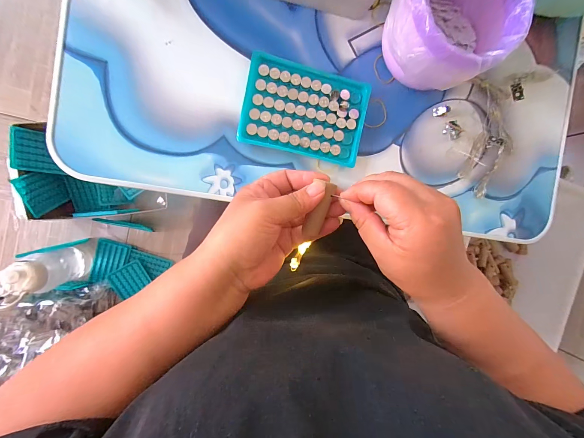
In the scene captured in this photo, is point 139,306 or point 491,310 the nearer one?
point 139,306

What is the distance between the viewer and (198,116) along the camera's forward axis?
271 millimetres

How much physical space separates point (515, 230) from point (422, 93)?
21.5 cm

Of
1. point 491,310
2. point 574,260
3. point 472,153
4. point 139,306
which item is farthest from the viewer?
point 574,260

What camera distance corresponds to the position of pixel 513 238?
1.100 feet

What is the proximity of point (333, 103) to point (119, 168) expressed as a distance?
234mm

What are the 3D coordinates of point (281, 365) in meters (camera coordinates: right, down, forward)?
(-0.011, 0.146, 0.259)

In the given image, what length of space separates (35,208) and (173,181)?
1.868 ft

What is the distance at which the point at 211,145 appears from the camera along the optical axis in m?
0.274

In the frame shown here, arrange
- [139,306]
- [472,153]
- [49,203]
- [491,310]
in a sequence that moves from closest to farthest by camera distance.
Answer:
[139,306] → [491,310] → [472,153] → [49,203]

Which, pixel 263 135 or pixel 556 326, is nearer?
pixel 263 135

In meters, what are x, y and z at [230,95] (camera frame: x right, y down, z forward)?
(-0.064, -0.129, 0.273)

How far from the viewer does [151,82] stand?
0.263 meters

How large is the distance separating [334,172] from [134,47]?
0.240m

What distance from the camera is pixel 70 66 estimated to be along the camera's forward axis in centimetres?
24.8

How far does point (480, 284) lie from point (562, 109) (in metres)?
0.304

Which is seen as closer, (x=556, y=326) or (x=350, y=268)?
(x=350, y=268)

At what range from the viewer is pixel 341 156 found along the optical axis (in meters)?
0.290

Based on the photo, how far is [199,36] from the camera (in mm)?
268

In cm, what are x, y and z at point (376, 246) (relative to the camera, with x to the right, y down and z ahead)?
(6.7, 2.2, 20.8)

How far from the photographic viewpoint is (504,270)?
0.603m

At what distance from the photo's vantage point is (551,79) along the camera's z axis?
325 mm

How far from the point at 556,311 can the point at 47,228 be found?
4.126 feet
